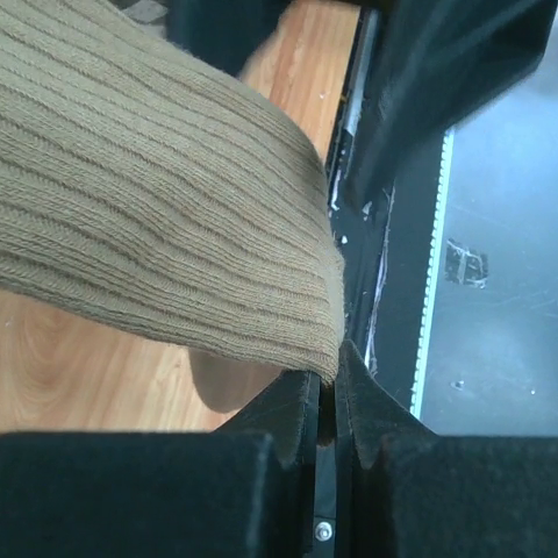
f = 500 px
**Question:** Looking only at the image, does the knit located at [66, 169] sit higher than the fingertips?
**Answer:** yes

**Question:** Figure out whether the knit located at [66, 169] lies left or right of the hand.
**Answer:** left

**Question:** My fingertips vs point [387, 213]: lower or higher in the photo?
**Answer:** lower

